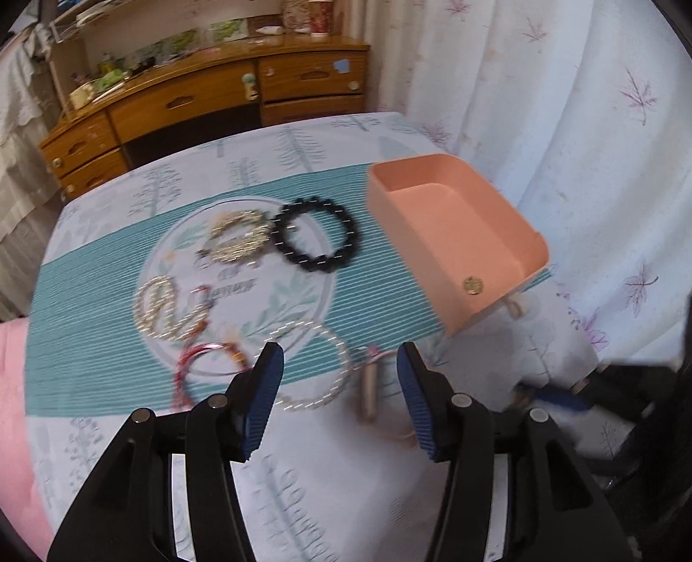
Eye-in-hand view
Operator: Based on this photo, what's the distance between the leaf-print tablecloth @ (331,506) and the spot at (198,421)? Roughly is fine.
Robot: 146 mm
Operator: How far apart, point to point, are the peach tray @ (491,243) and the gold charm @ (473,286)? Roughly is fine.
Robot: 72 mm
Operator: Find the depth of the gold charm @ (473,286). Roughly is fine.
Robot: 242 mm
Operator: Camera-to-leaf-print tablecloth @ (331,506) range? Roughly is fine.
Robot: 144 mm
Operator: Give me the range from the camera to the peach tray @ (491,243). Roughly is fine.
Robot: 276 mm
